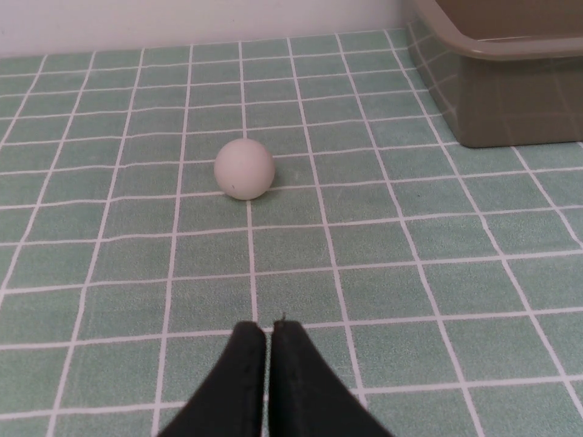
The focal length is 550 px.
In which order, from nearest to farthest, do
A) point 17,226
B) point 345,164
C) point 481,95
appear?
point 17,226 < point 481,95 < point 345,164

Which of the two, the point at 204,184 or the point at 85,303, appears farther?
the point at 204,184

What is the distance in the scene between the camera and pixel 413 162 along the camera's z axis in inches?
16.00

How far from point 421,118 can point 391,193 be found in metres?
0.10

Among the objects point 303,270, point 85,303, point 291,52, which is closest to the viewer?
point 85,303

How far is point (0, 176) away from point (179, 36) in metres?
0.24

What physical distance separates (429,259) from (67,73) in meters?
0.37

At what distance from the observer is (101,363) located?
26.8 centimetres

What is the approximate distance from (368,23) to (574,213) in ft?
0.98

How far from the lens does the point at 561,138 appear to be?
40.7 centimetres

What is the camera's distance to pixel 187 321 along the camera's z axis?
290 mm

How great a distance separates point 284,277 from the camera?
317mm

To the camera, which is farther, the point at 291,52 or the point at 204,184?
the point at 291,52

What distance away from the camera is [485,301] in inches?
12.14

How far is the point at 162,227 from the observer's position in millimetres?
346

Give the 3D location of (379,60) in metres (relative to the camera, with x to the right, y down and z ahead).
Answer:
(0.082, -0.149, 0.528)

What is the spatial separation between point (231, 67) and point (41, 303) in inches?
11.88

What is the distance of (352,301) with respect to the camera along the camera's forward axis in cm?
30.5

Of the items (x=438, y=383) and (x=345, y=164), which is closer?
(x=438, y=383)

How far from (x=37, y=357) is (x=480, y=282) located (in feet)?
0.80

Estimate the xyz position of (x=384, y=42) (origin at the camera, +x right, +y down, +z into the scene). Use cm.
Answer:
(9.3, -17.7, 56.2)

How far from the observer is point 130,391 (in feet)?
0.84

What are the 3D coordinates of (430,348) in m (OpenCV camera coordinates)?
(0.070, 0.066, 0.283)
